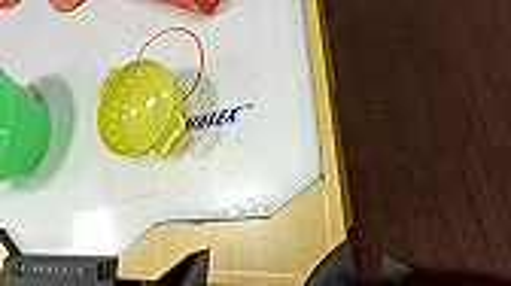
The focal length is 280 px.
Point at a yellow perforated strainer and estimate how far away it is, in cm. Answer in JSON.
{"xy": [141, 108], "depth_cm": 36.8}
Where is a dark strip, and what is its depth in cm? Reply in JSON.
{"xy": [47, 269], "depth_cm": 36.8}
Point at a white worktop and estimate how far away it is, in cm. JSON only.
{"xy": [250, 68], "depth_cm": 32.6}
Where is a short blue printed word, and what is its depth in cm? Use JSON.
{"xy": [220, 117], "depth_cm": 33.1}
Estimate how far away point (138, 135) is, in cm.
35.8
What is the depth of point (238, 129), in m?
0.32
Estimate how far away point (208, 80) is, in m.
0.35
